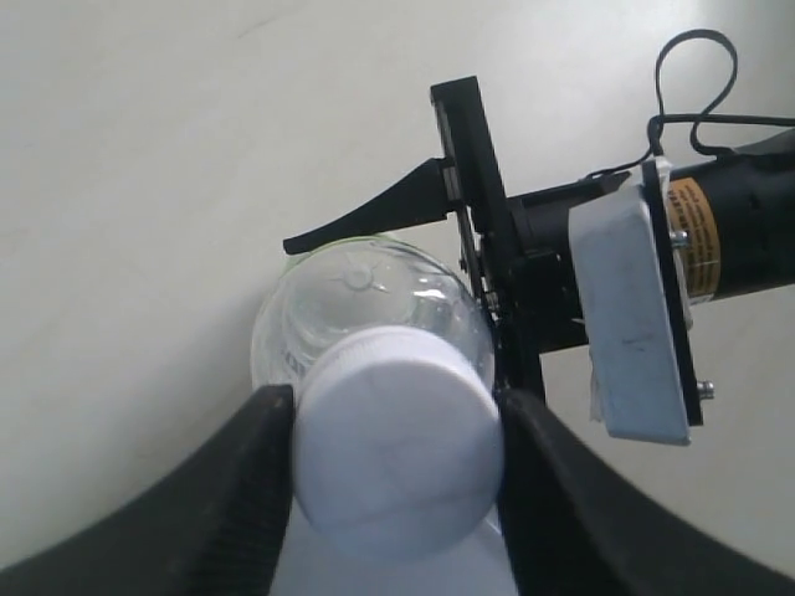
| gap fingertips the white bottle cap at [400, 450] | 2 centimetres |
